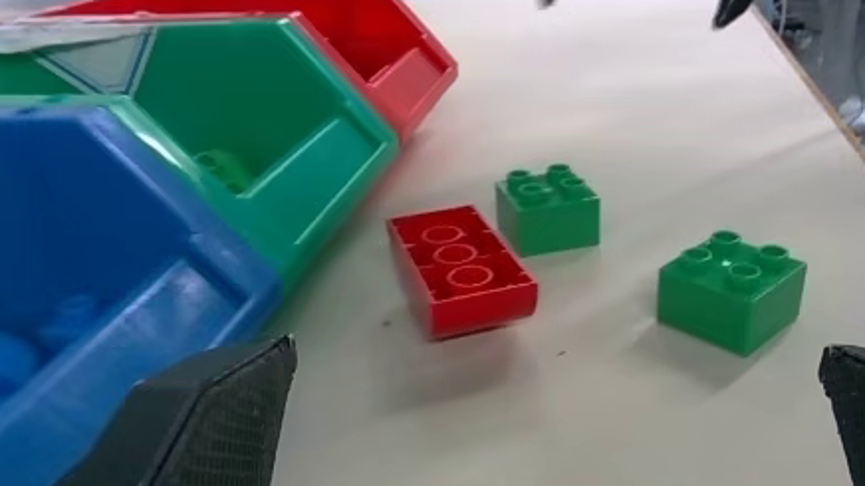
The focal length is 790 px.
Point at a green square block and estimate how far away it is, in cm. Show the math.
Pixel: (729, 294)
Opposite edges: (669, 264), (796, 315)
Size in pixels = sqrt((796 - 669)^2 + (315 - 264)^2) = 137 px
True size: about 4.2 cm
Depth = focal length * true size / size in pixels = 790 * 4.2 / 137 = 24.2 cm
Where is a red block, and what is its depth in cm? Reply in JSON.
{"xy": [463, 280], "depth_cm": 24.0}
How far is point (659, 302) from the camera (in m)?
0.24
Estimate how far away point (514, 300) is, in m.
0.23
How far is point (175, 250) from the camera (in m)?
0.20
